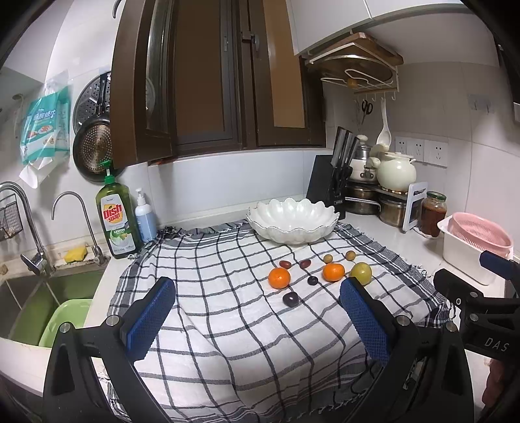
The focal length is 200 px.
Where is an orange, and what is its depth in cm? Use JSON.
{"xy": [279, 278], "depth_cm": 37.7}
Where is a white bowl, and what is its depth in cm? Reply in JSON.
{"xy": [291, 222], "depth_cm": 69.0}
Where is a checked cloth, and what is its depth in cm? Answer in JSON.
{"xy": [230, 354], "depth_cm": 24.5}
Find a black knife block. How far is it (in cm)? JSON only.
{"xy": [327, 184], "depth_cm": 64.8}
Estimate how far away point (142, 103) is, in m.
0.32
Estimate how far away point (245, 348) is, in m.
0.26
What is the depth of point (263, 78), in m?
0.66
